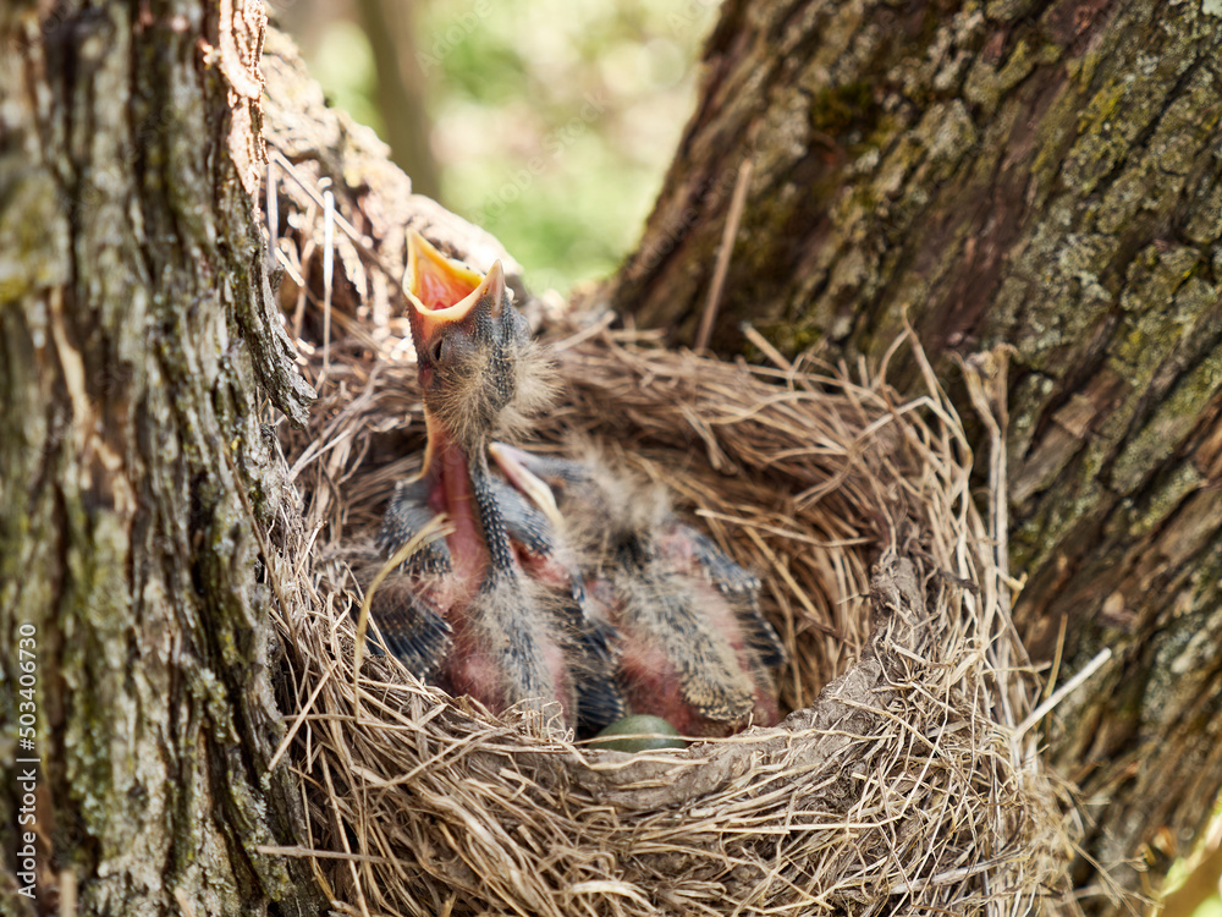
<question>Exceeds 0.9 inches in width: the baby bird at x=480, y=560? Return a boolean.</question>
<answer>True</answer>
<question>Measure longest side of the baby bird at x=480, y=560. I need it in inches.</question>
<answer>4.4</answer>
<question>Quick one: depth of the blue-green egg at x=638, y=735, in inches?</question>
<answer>8.7</answer>
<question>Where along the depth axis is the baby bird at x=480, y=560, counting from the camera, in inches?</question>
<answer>10.5</answer>
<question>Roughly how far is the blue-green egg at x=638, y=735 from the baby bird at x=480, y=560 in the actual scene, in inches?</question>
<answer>2.6</answer>
